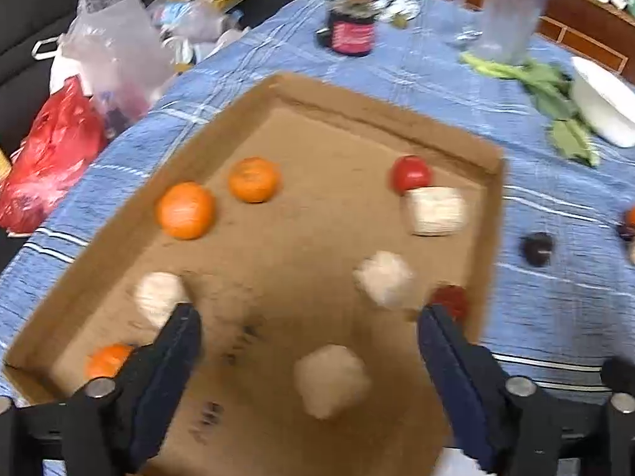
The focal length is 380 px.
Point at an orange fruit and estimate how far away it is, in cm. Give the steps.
Pixel: (186, 210)
Edges: (168, 233), (204, 188)
Apparent size = √((204 − 168)² + (233 − 188)²) = 58 px
Physical size ≈ 3.6 cm
Depth = focal length × physical size / apparent size = 380 × 3.6 / 58 = 23.6 cm
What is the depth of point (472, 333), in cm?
18.3
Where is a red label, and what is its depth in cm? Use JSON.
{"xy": [352, 38], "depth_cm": 39.8}
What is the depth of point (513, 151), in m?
0.316
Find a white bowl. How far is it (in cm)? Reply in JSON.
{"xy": [612, 109], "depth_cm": 32.3}
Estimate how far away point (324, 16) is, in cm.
46.4
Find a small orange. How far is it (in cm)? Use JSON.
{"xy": [106, 362], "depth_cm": 15.5}
